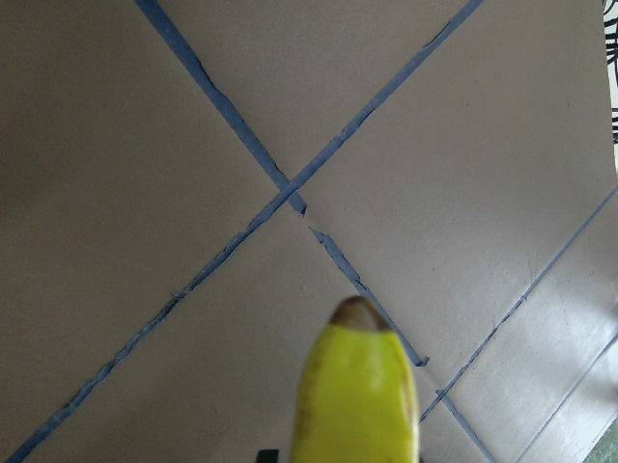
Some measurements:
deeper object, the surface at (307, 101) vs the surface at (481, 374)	the surface at (481, 374)
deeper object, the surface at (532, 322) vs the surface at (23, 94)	the surface at (532, 322)
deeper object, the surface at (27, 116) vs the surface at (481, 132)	the surface at (481, 132)
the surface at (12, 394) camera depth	28 cm
